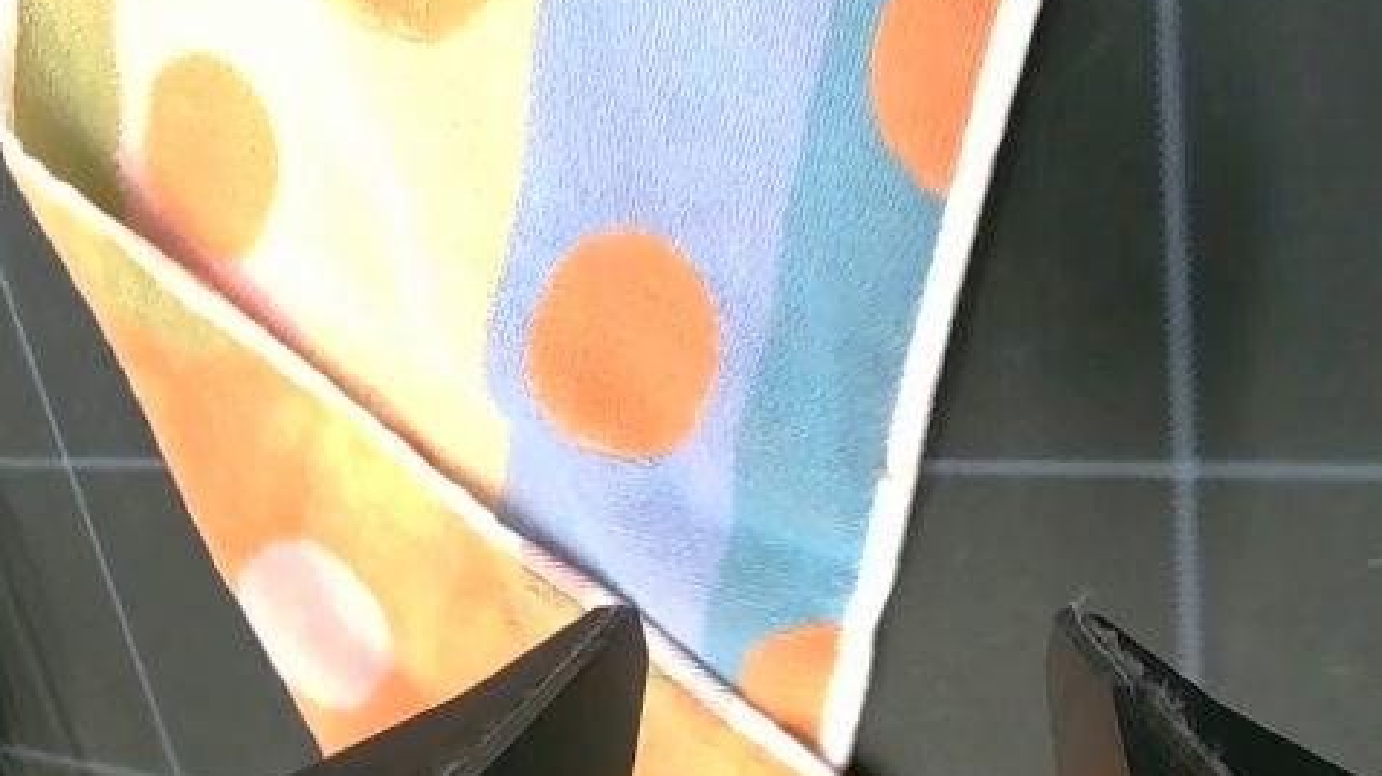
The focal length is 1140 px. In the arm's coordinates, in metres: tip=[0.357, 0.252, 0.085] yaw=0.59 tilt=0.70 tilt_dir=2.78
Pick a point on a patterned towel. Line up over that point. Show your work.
Patterned towel: pixel (499, 178)
Where the gripper would land: (1014, 500)
Gap right in the image ≈ -0.109 m
Gap up in the image ≈ 0.055 m
Image right, in the arm's axes = (cos(yaw), sin(yaw)) = (cos(0.59), sin(0.59)) = (0.831, 0.556)
Image up, in the arm's axes = (-sin(yaw), cos(yaw)) = (-0.556, 0.831)
Move = gap right × image right + gap up × image up = -0.109 × (0.831, 0.556) + 0.055 × (-0.556, 0.831) = (-0.121, -0.015) m
New position = tip + move = (0.357, 0.252) + (-0.121, -0.015) = (0.236, 0.237) m
Distance to move = √((-0.121)² + (-0.015)²) = 0.122 m
Lined up already (within 0.02 m)? 0.122 ≥ 0.02, so no
